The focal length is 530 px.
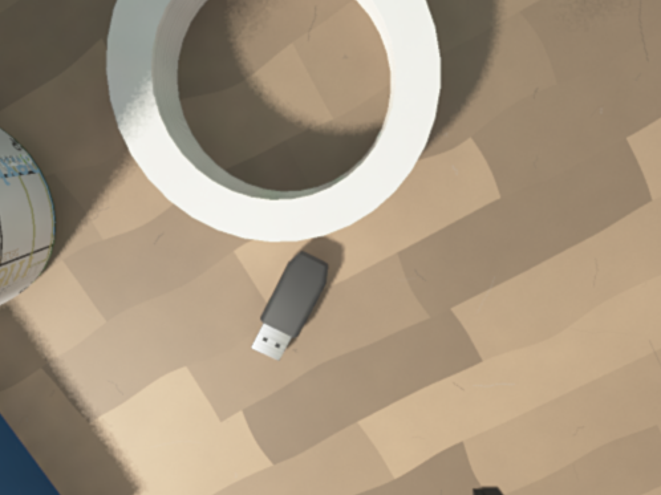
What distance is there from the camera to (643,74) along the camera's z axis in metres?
0.181

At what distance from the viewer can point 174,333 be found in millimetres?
212

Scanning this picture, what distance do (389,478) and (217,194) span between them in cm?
13.8

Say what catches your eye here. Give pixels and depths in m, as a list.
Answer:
- USB stick (291,304): 0.198 m

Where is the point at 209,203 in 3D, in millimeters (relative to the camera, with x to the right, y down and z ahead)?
(-40, -14, 175)

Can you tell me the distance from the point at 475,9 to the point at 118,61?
0.389 feet

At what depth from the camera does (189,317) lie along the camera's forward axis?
0.210m

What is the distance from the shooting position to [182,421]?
0.220 metres

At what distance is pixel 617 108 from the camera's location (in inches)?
7.26

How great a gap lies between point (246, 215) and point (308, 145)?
3.8 centimetres

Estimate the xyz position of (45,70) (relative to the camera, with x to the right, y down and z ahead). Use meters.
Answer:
(-0.100, -0.062, 0.192)

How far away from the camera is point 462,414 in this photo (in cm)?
21.4

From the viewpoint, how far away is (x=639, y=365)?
0.673ft

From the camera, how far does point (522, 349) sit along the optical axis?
206 millimetres

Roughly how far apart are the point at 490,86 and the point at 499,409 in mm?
126
